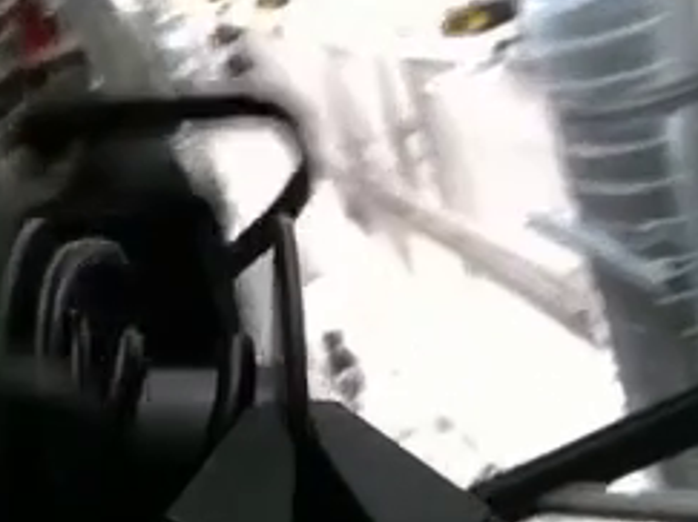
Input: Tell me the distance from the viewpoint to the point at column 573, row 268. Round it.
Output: 3.4 meters
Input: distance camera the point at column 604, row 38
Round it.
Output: 2.5 meters
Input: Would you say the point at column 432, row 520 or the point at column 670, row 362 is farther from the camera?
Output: the point at column 670, row 362
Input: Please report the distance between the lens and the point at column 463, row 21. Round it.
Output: 3.7 meters
